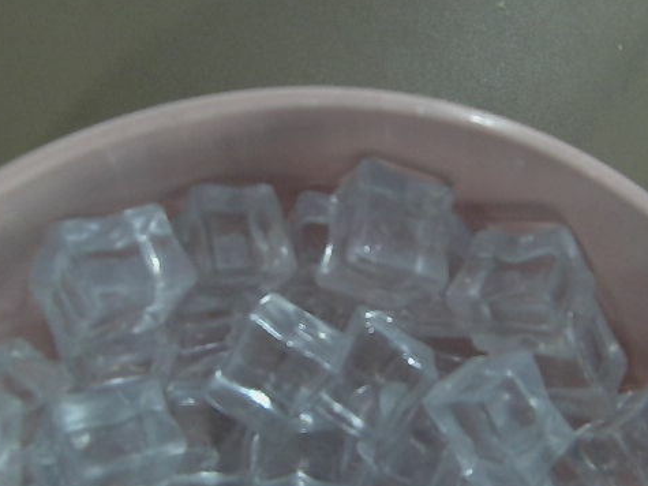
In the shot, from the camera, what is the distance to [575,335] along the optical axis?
135 mm

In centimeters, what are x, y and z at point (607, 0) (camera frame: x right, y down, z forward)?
(10.3, -8.8, 22.3)

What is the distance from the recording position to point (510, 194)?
0.124m

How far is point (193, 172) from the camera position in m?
0.119

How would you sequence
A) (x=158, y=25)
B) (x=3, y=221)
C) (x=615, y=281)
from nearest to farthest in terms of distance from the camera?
(x=3, y=221) < (x=615, y=281) < (x=158, y=25)

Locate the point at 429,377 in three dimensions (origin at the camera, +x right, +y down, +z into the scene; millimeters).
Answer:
(24, 30, 140)

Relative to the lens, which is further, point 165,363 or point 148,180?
point 165,363

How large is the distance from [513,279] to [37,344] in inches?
3.97

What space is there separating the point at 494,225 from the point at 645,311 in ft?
0.122

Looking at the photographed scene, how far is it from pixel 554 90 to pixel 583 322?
0.371 feet

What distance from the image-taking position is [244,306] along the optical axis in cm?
13.4

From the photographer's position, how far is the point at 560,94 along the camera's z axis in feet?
0.716

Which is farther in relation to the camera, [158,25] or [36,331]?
[158,25]

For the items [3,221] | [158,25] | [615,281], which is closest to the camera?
[3,221]

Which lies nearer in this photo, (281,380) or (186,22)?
(281,380)

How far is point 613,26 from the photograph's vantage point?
0.731 ft

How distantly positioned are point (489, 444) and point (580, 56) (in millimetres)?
147

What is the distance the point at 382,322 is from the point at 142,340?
5.0 centimetres

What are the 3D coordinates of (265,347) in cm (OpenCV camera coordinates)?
(-1.3, 2.3, 13.8)

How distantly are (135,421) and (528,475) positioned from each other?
3.46 inches

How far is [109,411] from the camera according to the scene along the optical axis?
0.131 meters

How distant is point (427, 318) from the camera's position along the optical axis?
0.136 metres

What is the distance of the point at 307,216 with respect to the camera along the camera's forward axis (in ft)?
0.433
